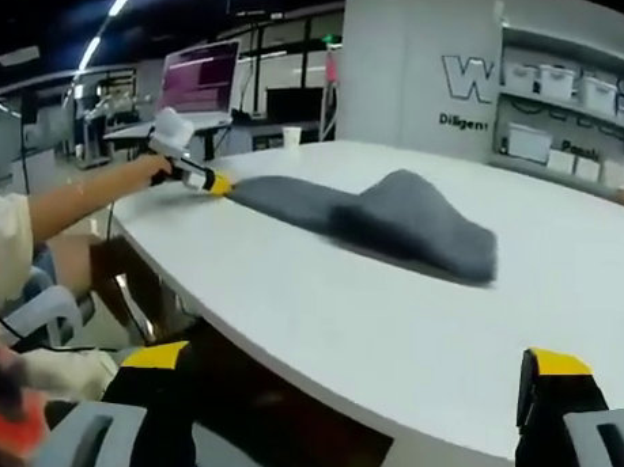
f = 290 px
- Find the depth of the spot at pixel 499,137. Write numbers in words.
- Two hundred twelve centimetres
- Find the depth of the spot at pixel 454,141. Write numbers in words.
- Two hundred fifty-two centimetres
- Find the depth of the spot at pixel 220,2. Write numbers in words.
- Sixty centimetres
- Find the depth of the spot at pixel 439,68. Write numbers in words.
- Two hundred thirty-two centimetres
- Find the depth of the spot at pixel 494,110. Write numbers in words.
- One hundred seventy centimetres
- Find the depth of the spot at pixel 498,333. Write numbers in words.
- Twenty-one centimetres
